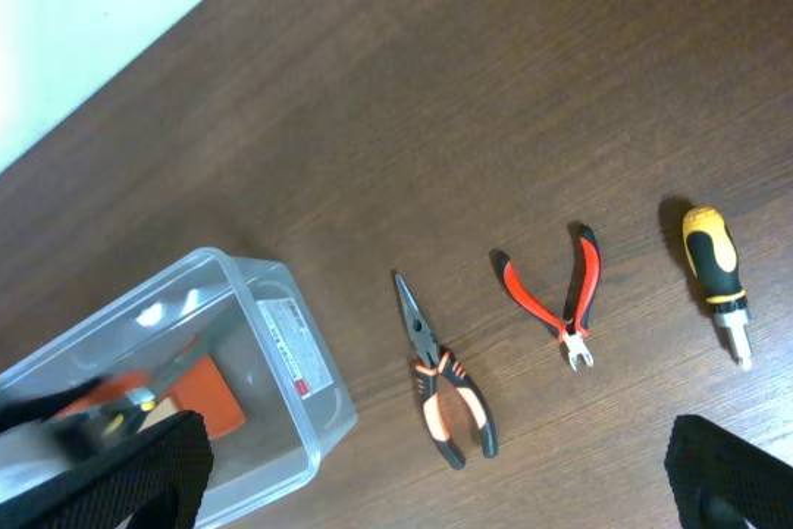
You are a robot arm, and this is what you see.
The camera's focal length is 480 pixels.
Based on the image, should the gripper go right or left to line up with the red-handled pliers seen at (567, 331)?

right

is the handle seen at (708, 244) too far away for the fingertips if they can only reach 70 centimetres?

no

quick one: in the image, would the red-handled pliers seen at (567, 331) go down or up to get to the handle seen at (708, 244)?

up

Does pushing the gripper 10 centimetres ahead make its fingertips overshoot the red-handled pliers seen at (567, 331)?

no

